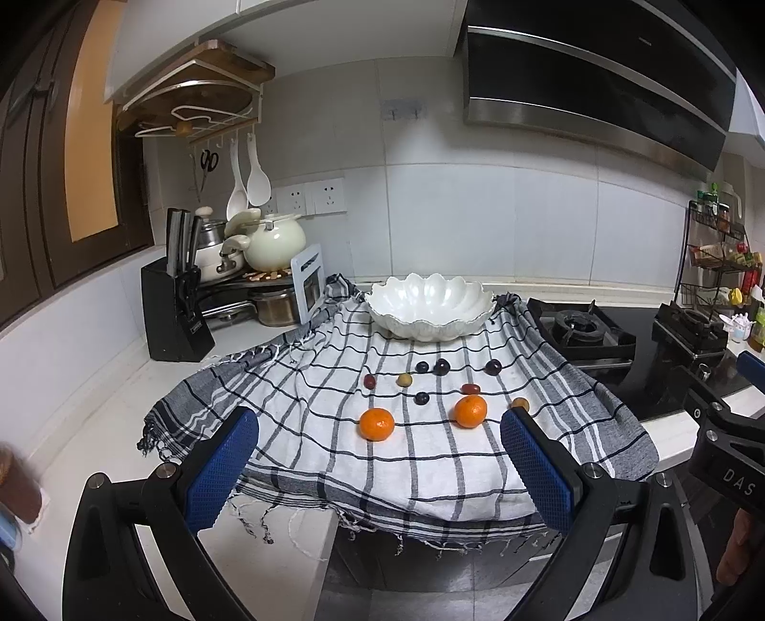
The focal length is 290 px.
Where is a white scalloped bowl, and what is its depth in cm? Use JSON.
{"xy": [429, 309], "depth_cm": 70.8}
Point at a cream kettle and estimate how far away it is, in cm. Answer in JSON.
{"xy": [269, 242], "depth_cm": 61.6}
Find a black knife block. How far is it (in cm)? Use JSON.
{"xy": [179, 335], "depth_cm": 52.4}
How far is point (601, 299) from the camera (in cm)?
69.6
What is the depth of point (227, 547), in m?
0.21
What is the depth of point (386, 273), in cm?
78.7
